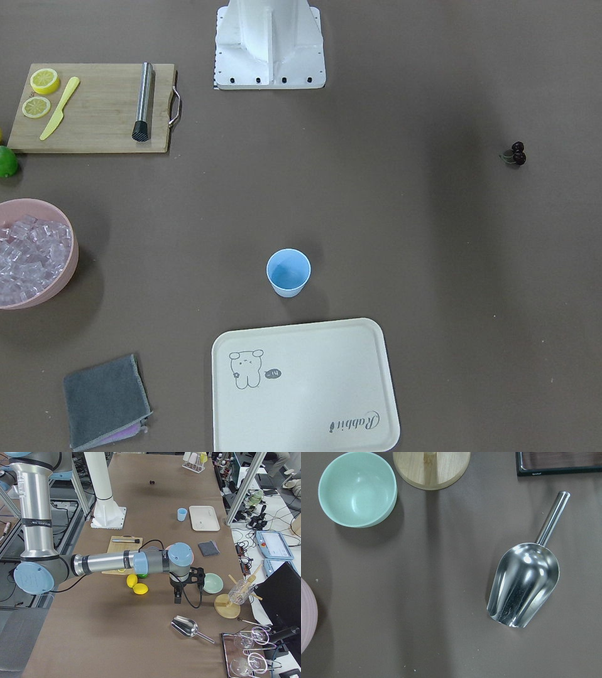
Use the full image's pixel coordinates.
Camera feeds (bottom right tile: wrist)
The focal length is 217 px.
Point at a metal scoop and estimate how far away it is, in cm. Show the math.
Position in the image: (525, 588)
Edge pixels: (514, 546), (559, 572)
Size in pixels = √((559 - 514)² + (572 - 546)²) = 52 px
True size ≈ 8.4 cm
Depth = focal length × true size / size in pixels = 217 × 8.4 / 52 = 35.1 cm
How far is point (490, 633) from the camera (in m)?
0.390
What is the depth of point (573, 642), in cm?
38.1
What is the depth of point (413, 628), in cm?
39.7
